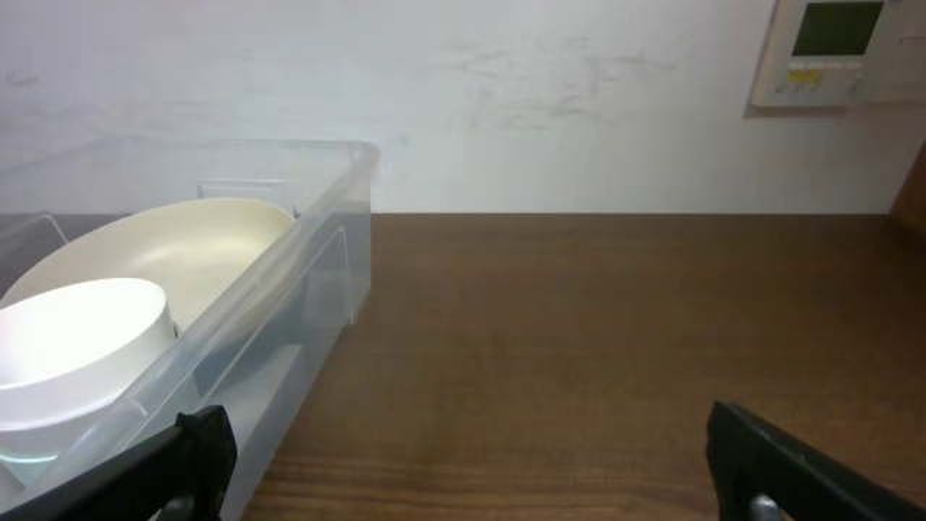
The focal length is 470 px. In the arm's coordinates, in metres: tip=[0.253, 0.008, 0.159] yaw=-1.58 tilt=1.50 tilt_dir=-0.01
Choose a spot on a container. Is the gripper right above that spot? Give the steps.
Container: pixel (242, 362)
Spot straight below the gripper: below the picture
Gap right in the picture ~ -0.107 m
Gap up in the picture ~ 0.110 m
Picture right, in the arm's axes = (cos(yaw), sin(yaw)) = (cos(-1.58), sin(-1.58)) = (-0.009, -1.000)
Picture up, in the arm's axes = (-sin(yaw), cos(yaw)) = (1.000, -0.009)
Move = gap right * picture right + gap up * picture up = -0.107 * (-0.009, -1.000) + 0.110 * (1.000, -0.009) = (0.111, 0.106) m
Target = tip + move = (0.253, 0.008) + (0.111, 0.106) = (0.364, 0.114) m
Distance to move = sqrt(0.111**2 + 0.106**2) = 0.153 m
Lined up (within 0.02 m)? 0.153 >= 0.02, so no
